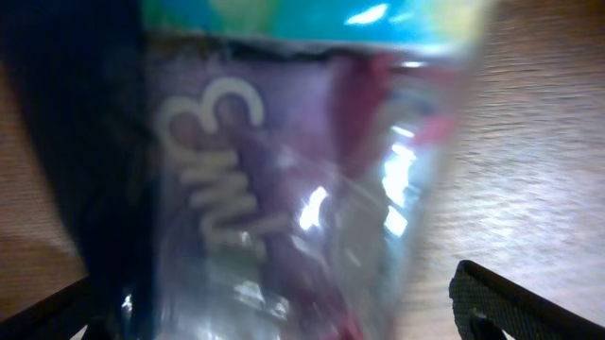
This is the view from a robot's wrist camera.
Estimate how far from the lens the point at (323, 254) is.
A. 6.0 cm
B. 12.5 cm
B. 12.5 cm
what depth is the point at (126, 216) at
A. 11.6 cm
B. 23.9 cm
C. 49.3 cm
A. 11.6 cm
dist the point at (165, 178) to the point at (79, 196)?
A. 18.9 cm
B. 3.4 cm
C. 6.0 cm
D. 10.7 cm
B. 3.4 cm
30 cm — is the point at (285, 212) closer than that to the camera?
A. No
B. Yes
B. Yes
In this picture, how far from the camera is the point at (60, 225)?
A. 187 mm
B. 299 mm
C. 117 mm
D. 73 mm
C. 117 mm
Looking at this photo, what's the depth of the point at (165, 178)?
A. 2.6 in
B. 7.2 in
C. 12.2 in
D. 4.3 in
D. 4.3 in
